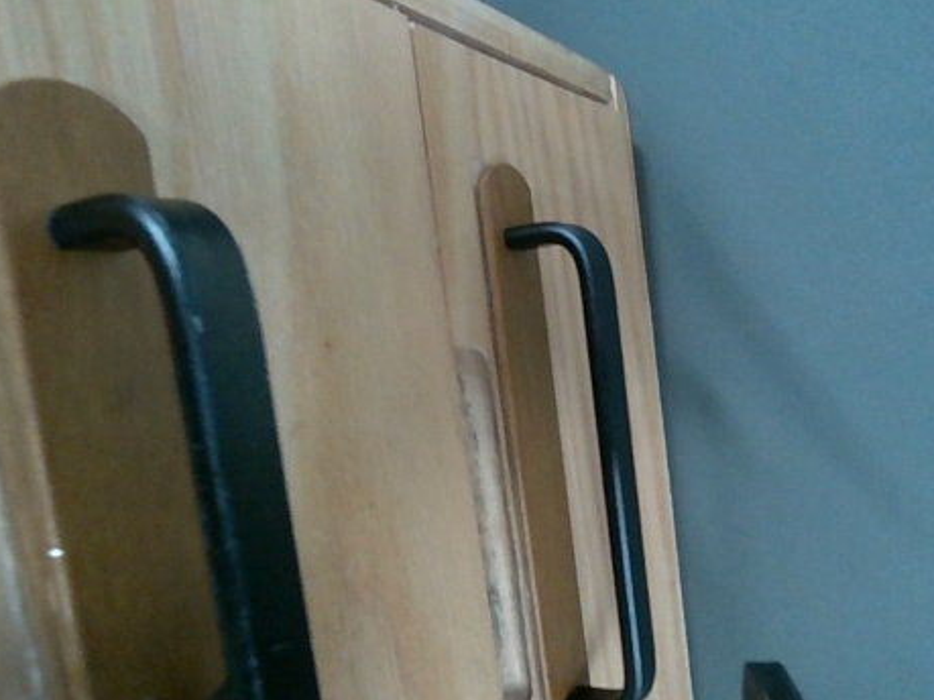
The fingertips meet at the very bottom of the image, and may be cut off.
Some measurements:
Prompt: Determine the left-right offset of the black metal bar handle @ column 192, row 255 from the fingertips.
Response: That's 43 millimetres to the left.

